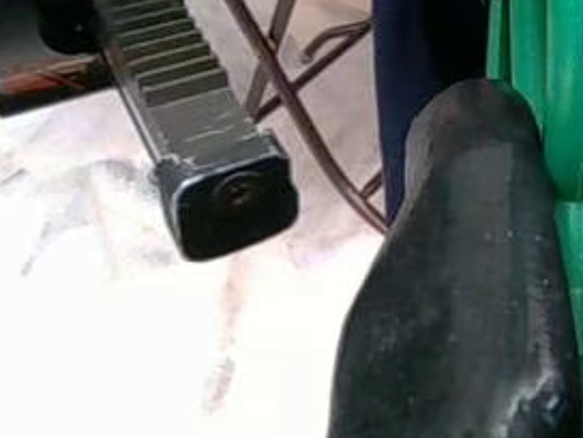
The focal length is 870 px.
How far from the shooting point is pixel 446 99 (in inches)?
3.20

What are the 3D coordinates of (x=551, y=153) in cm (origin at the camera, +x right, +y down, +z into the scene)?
(2.2, -0.5, 6.9)

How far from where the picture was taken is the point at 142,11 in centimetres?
10.4

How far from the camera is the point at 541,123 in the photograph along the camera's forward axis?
0.075 metres

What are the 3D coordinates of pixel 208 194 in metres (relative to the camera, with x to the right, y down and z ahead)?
(-0.008, -0.003, 0.088)

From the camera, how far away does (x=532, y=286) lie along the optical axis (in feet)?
0.195

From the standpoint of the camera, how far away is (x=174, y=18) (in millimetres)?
102

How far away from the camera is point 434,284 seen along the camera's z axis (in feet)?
0.200

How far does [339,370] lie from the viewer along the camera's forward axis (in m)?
0.064

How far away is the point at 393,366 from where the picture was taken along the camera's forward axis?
60mm

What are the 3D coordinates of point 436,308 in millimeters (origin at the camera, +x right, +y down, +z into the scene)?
(10, 6, 60)

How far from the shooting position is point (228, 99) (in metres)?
0.094
